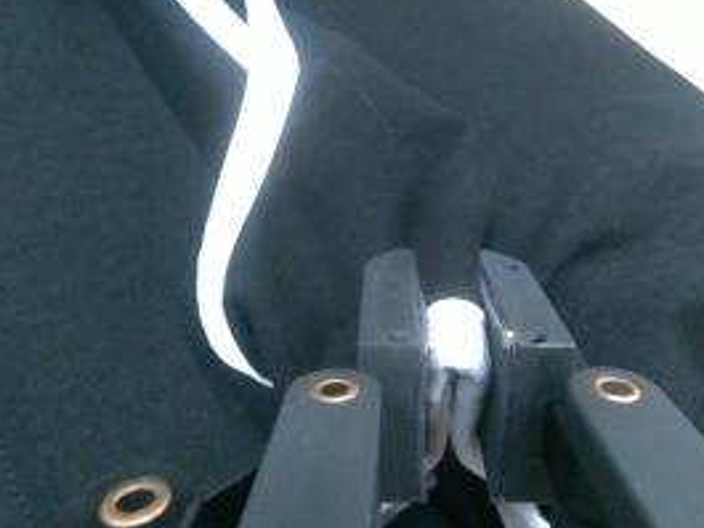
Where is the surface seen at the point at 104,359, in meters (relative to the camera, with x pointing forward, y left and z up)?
(0.117, 0.049, -0.019)

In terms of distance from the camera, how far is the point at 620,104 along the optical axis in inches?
6.64

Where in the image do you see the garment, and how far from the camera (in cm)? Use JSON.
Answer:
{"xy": [25, 208], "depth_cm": 15.4}

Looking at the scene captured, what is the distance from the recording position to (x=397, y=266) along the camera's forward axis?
9.7 cm

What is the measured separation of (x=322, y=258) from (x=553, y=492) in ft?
0.245

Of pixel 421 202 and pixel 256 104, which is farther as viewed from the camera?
pixel 256 104

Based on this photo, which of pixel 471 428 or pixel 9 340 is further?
pixel 9 340

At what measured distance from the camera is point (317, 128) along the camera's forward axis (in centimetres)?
16.2

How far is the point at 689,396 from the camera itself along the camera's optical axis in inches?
4.52

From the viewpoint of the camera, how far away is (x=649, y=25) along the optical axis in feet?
0.681

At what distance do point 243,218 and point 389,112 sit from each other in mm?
52

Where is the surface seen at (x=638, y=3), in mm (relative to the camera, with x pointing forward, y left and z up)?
(214, -110, 100)

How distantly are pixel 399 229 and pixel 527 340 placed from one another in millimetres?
66

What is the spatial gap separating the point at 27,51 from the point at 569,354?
0.198 m

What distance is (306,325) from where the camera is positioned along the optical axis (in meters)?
0.122

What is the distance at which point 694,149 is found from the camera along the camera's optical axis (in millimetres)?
158

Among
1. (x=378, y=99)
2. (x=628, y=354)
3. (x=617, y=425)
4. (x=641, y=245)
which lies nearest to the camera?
(x=617, y=425)

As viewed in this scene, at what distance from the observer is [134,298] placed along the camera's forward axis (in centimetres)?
13.2
